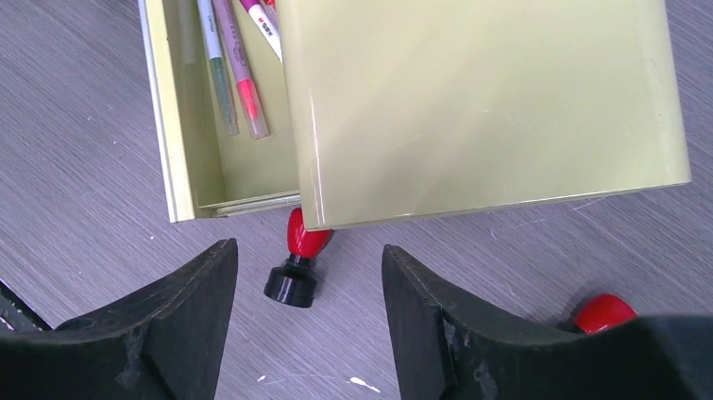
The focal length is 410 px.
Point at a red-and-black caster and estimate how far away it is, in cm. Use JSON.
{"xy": [605, 312], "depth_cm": 30.8}
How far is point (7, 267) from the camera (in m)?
0.384
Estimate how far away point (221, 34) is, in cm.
28.2
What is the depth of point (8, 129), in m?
0.387
